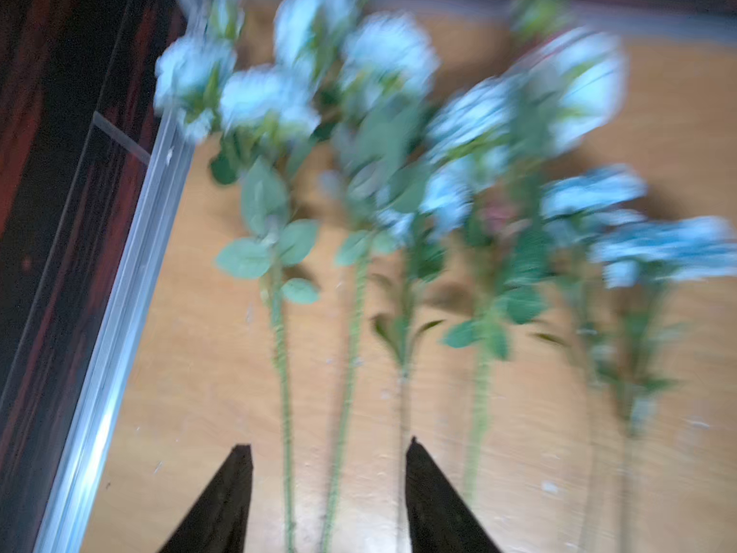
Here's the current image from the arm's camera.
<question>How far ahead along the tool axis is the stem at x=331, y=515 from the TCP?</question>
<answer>~87 mm</answer>
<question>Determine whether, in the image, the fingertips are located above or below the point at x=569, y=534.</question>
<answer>above</answer>
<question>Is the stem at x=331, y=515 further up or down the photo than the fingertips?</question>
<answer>down</answer>
